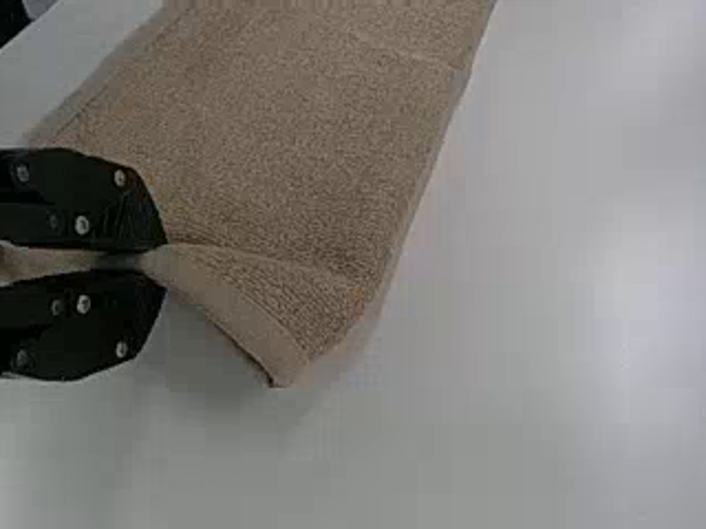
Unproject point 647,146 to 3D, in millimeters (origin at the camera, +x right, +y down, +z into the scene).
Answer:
(180, -73, 301)

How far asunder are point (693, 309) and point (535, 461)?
130 millimetres

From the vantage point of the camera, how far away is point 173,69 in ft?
0.761

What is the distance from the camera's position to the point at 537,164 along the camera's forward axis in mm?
273

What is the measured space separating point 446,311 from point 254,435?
0.325 ft

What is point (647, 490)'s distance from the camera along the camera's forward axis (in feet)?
0.684

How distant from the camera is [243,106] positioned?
22.8 cm

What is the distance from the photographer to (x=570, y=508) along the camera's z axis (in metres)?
0.197

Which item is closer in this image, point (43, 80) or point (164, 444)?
point (164, 444)

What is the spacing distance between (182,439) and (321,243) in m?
0.096

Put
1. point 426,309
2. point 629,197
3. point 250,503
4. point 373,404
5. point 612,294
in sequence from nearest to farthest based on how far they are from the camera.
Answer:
point 250,503, point 373,404, point 426,309, point 612,294, point 629,197

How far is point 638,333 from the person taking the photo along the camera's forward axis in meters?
0.241

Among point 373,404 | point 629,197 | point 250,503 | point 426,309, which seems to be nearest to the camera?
point 250,503

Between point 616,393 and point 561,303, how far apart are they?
47 millimetres

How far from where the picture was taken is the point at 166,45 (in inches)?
9.31

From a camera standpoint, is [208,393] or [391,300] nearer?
[208,393]

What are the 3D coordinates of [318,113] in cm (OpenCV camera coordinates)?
(-1.7, -7.2, 22.8)

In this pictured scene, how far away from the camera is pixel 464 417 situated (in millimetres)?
201

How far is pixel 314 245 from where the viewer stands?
0.213m

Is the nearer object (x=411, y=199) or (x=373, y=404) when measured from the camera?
(x=373, y=404)

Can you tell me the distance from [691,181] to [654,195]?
34 mm

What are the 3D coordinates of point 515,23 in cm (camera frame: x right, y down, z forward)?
(10.7, -16.1, 32.2)

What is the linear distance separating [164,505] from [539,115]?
0.910 ft
